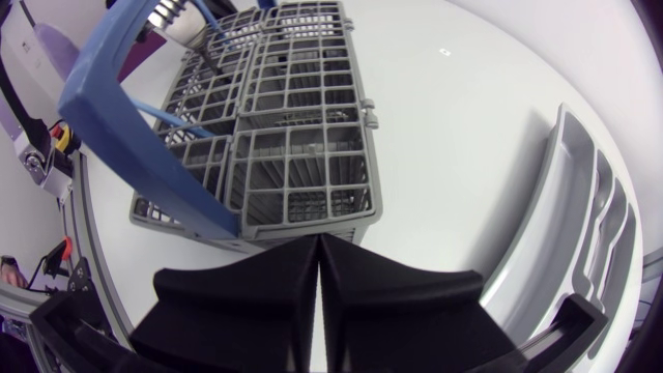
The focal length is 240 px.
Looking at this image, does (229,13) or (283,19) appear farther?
(229,13)

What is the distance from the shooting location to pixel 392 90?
28.5cm

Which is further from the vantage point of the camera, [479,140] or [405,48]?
[405,48]

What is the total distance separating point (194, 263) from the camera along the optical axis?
212 mm

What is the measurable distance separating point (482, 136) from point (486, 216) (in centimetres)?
10.4

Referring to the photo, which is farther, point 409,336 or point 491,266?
point 491,266

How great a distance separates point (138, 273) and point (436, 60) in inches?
20.46

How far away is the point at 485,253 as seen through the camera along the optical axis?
0.609 feet

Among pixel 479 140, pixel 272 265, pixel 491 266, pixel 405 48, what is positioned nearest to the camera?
pixel 272 265

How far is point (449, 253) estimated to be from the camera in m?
0.193

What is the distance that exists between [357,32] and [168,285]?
0.426 meters

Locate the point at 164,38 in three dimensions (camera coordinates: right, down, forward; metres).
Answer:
(-0.447, -0.385, 0.473)

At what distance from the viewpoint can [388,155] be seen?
9.61 inches

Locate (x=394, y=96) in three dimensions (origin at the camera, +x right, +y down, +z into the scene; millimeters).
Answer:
(92, -99, 280)

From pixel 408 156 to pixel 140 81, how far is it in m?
0.570

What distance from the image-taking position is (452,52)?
317 millimetres

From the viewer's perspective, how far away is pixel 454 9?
395 mm

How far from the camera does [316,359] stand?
0.164 meters

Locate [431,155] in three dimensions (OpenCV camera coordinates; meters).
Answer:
(0.120, -0.021, 0.239)

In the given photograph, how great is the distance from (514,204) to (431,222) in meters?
0.114

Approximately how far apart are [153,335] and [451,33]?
0.520 meters

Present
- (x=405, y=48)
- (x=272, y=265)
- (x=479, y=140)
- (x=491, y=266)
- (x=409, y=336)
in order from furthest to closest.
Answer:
1. (x=405, y=48)
2. (x=479, y=140)
3. (x=491, y=266)
4. (x=272, y=265)
5. (x=409, y=336)

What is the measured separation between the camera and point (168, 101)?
0.152 m
